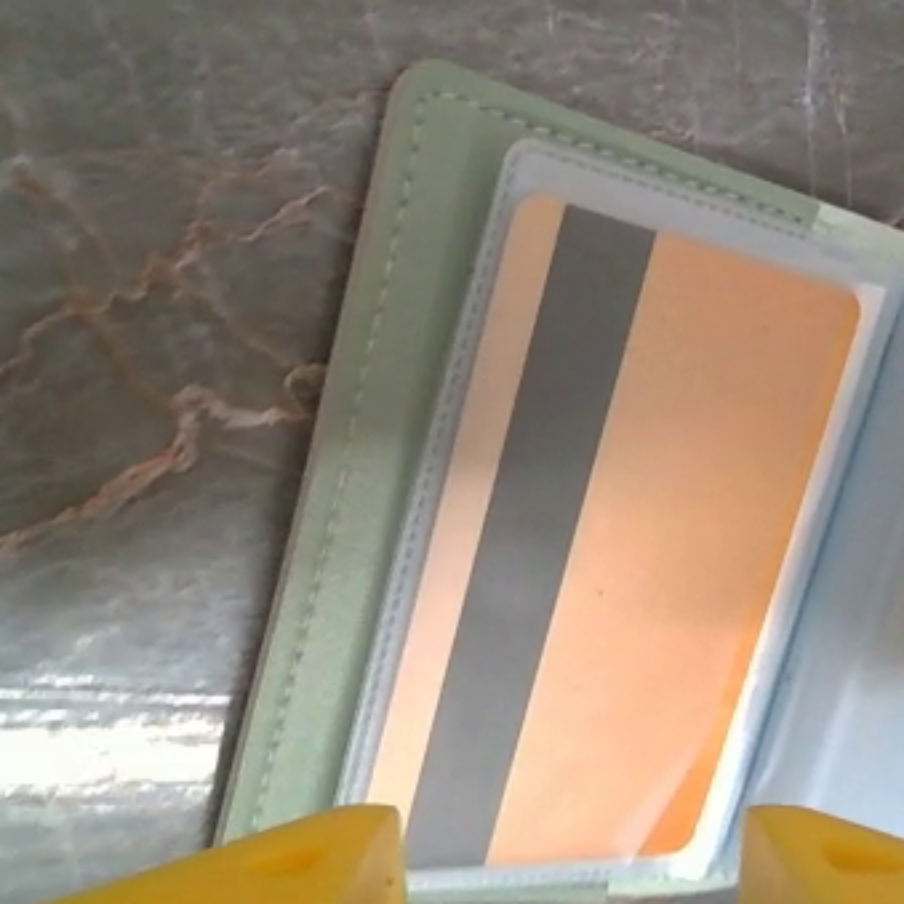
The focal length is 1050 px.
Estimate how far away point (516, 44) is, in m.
0.12
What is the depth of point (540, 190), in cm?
12.3
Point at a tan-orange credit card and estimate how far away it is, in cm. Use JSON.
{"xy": [660, 382], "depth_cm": 13.1}
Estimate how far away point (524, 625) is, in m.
0.13
